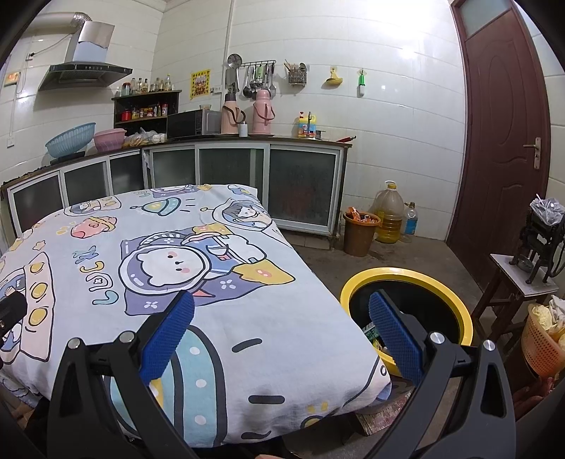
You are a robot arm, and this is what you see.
Determine the additional camera distance of point (156, 67) over the yellow-rimmed bin seen at (406, 282). [metres] Approximately 1.37 metres
what is distance of point (421, 90) to the camera
[metres] Approximately 1.31 metres
Could you work out the distance between point (248, 179) and point (106, 166) (metres)? Approximately 1.23 metres
